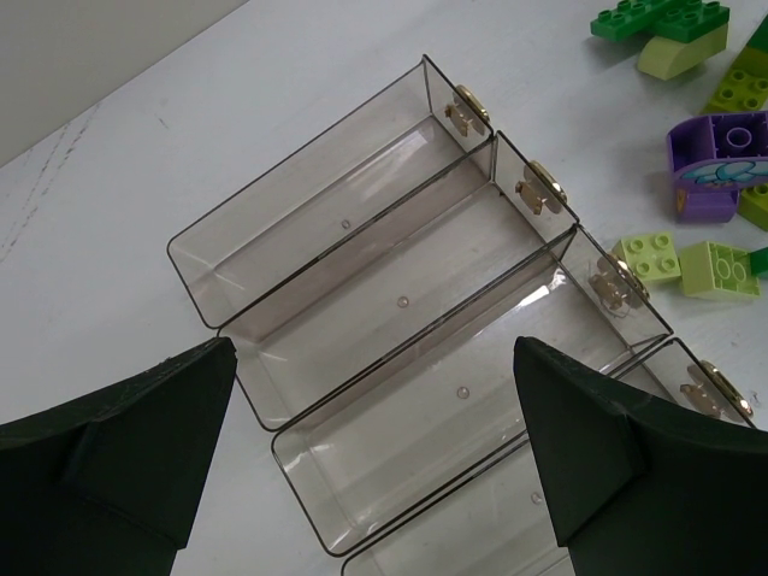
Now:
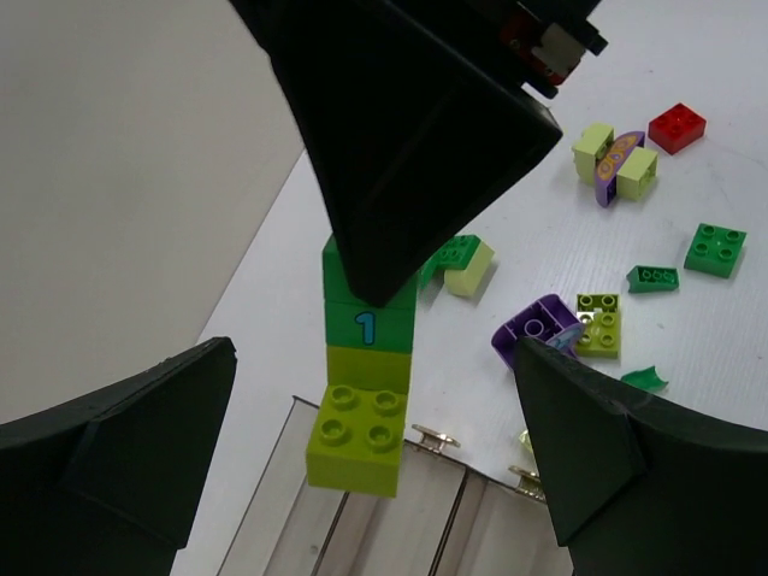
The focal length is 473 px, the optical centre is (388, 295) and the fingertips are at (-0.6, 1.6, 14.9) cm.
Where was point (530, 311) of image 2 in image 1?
[746, 117]
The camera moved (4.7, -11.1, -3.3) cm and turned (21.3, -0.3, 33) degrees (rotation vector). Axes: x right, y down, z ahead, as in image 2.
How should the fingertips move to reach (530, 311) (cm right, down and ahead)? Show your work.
In image 1: (746, 117)
Lens distortion: small
With the camera's turn undone = (746, 117) rotated by (-21.3, 0.3, -33) degrees = (614, 148)
Disparity in y = 148 - 311 = -163 px
Pixels from centre = 148 - 295 = -147 px
Depth = (focal length * move down - pixels from centre * move ahead) / disparity = (473 * (-11.1) - (-147) * (-3.3)) / (-163) = (-5250.3 - 485.1) / (-163) = -5735.4 / (-163) = 35.2 cm
Right of the camera = (x - centre x) * depth / focal length = (530 - 388) * 35.2 / 473 = 10.6 cm
Down from the camera = (y - centre y) * depth / focal length = (311 - 295) * 35.2 / 473 = 1.2 cm
Offset = (right, down, depth) - fingertips = (10.6, 1.2, 35.2) - (-0.6, 1.6, 14.9) = (11.2, -0.4, 20.3) cm
Between the fingers? no
